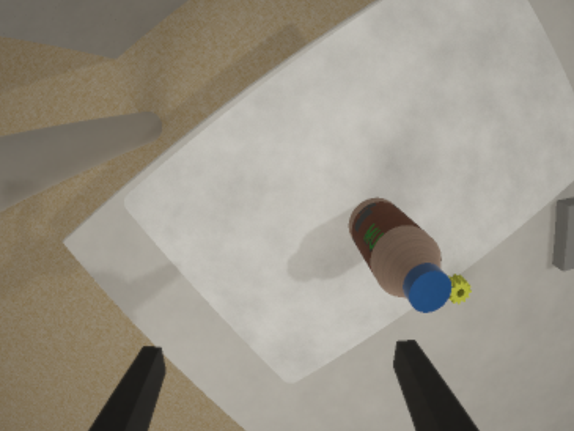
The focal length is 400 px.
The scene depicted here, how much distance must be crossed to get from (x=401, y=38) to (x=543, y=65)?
16.2cm

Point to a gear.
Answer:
(459, 288)

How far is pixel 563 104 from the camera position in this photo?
354 millimetres

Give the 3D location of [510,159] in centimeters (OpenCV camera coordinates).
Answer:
(22.9, -5.8, 36.9)

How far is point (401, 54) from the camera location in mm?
336

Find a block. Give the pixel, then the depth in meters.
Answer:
(570, 233), 0.370 meters

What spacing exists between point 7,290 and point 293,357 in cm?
127.5

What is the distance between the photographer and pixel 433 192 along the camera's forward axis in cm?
37.4

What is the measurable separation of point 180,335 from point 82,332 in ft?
3.525

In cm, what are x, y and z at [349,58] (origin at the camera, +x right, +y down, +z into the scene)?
(5.6, -13.8, 33.6)

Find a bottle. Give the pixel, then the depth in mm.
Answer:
(400, 254), 267 mm

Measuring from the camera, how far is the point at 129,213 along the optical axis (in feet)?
1.194

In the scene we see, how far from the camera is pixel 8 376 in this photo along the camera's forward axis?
51.19 inches

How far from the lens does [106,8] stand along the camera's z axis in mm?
688

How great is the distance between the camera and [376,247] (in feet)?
0.951

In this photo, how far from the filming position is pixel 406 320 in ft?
1.358
